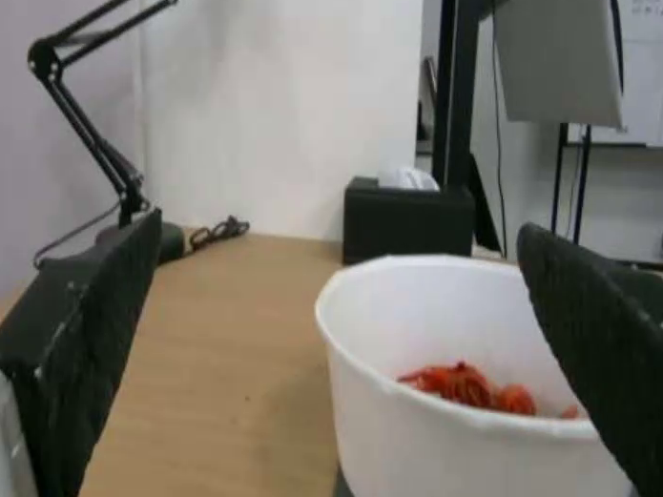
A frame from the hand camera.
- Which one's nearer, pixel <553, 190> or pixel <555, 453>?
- pixel <555, 453>
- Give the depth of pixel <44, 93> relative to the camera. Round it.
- 90 centimetres
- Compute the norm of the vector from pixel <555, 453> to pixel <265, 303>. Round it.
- 42 centimetres
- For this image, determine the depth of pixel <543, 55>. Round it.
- 182 centimetres
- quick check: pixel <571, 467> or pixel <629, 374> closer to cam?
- pixel <629, 374>
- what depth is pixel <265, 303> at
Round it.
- 60 centimetres
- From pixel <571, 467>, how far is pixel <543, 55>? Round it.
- 184 centimetres
